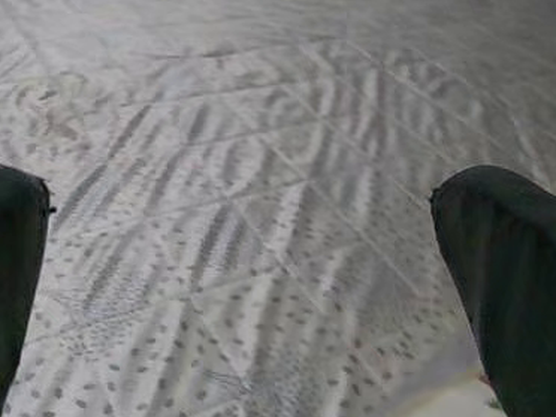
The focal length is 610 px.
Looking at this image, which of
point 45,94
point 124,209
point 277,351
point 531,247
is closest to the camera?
point 531,247

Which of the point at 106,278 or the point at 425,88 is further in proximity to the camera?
the point at 425,88

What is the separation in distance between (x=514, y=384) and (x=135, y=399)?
0.401 metres

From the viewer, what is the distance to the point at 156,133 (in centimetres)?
69.4

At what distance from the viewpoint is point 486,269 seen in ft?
0.309

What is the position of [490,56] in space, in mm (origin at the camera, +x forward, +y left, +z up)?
(996, -335, 243)

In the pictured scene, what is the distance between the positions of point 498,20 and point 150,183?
2.555ft

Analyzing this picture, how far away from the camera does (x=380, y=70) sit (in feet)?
2.950

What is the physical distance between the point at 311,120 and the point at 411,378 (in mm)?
358

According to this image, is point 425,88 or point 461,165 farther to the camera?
point 425,88

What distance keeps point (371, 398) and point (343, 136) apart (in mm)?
350

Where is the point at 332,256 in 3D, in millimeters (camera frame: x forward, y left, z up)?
(600, -50, -45)

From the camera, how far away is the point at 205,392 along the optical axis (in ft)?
1.530

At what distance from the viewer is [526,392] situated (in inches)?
3.41

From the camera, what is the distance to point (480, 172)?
0.100 m

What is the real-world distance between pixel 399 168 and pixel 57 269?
40.5 cm

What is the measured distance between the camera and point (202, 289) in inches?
21.17

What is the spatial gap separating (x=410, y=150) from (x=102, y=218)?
1.261 feet

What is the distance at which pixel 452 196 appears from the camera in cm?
10.4

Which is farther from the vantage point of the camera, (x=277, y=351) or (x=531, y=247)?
(x=277, y=351)

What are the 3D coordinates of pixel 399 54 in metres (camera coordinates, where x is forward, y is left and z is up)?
(0.951, -0.186, 0.237)

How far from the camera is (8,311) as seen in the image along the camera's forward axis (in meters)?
0.081

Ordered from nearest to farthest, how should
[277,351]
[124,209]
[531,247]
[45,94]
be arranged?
[531,247] < [277,351] < [124,209] < [45,94]
